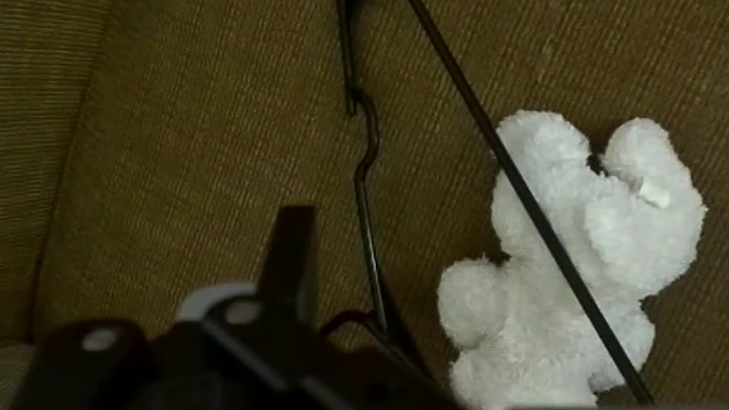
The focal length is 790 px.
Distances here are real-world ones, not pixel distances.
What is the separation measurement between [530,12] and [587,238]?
13.9cm

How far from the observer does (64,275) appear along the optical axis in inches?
22.35

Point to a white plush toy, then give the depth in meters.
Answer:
[520, 313], 0.393 meters

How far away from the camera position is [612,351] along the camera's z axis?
34.9 centimetres

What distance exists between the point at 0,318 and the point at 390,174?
298 millimetres

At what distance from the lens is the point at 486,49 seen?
438 mm

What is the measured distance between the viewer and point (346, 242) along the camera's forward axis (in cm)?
48.6

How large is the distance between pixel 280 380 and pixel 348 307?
1.297ft

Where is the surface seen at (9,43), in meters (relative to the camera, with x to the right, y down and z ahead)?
(-0.215, -0.098, 0.476)

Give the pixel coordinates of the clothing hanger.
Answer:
(472,102)

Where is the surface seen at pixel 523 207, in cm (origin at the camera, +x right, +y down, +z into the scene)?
(7.7, 0.1, 38.3)

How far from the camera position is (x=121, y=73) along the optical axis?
20.83 inches

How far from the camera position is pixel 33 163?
0.531 m

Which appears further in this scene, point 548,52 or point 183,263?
point 183,263

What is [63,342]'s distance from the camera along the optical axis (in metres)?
0.109

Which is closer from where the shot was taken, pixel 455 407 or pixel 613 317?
pixel 455 407

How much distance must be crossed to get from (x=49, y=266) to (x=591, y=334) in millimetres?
385

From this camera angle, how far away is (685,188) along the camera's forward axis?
37.9 centimetres

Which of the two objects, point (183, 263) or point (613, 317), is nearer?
point (613, 317)
